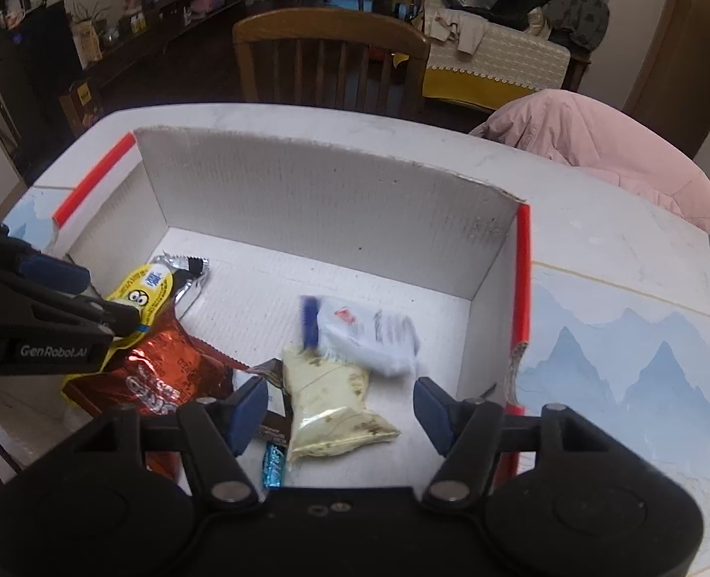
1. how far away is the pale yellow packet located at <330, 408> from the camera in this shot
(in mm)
roughly 186 mm
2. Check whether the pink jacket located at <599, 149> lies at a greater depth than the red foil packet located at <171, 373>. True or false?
true
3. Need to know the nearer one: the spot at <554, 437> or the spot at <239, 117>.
the spot at <554, 437>
